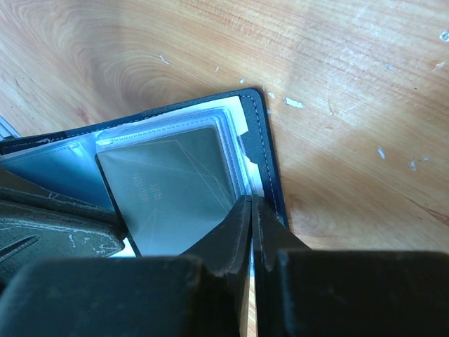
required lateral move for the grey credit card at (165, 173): Left.
